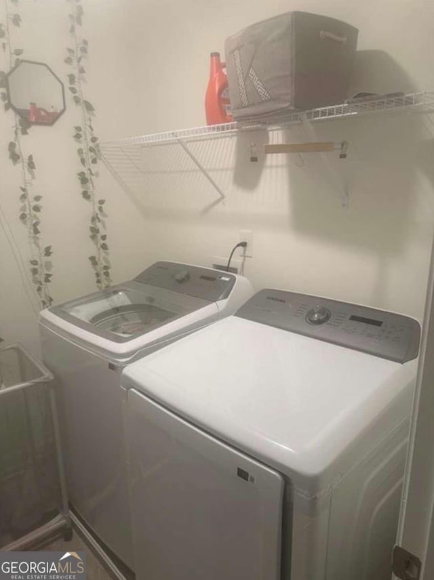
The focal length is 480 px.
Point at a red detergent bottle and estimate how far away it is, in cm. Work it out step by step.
Position in the image: (217, 93)
Edge pixels: (216, 52), (218, 124)
Size in pixels = √((218 − 216)² + (124 − 52)²) = 72 px
Physical size ≈ 26.9 cm
Depth = focal length × physical size ÷ size in pixels = 480 × 26.9 ÷ 72 = 179.3 cm
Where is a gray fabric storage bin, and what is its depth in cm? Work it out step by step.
Position in the image: (289, 64)
Edge pixels: (229, 85), (355, 43)
Size in pixels = √((355 − 229)² + (85 − 43)²) = 133 px
Physical size ≈ 39.4 cm
Depth = focal length × physical size ÷ size in pixels = 480 × 39.4 ÷ 133 = 142.2 cm
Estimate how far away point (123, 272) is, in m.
2.577
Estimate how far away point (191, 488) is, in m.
1.270
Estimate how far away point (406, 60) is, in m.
1.482
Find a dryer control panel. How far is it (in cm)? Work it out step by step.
Position in the image: (337, 322)
Edge pixels: (246, 302), (418, 341)
Size in pixels = √((418 − 246)² + (341 − 302)²) = 176 px
Physical size ≈ 57.4 cm
Depth = focal length × physical size ÷ size in pixels = 480 × 57.4 ÷ 176 = 156.5 cm
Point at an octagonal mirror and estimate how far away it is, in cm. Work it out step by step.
Position in the image: (35, 93)
Edge pixels: (17, 64), (55, 122)
Size in pixels = √((55 − 17)² + (122 − 64)²) = 69 px
Physical size ≈ 29.4 cm
Depth = focal length × physical size ÷ size in pixels = 480 × 29.4 ÷ 69 = 204.5 cm
